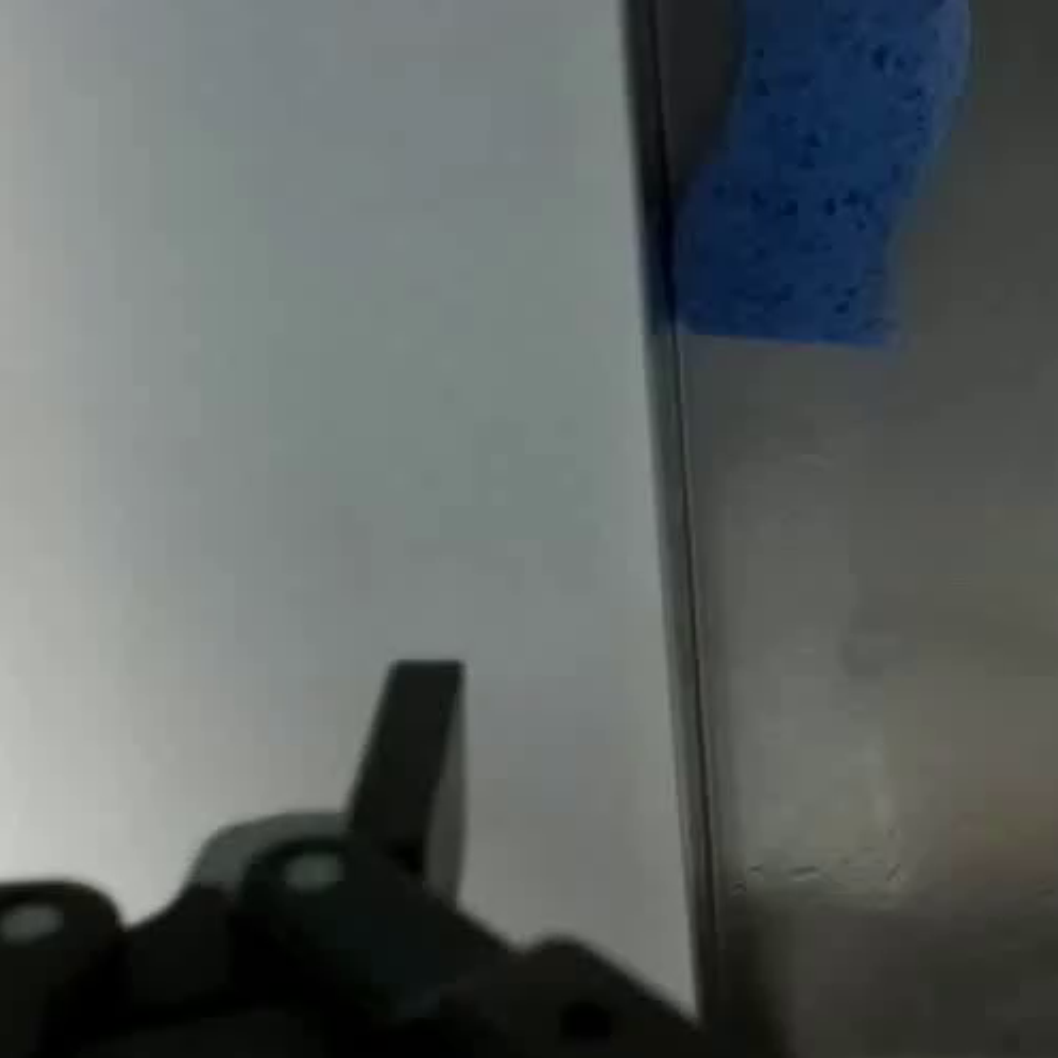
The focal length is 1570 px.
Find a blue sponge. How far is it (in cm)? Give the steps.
Position in the image: (856, 26)
Edge pixels: (723, 126), (919, 176)
Size in pixels = sqrt((919 - 723)^2 + (176 - 126)^2) = 202 px
Actual size ≈ 4.1 cm
Depth = focal length * actual size / size in pixels = 1570 * 4.1 / 202 = 31.9 cm
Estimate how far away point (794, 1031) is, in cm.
39.3
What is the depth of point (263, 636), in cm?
37.6
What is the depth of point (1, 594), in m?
0.380
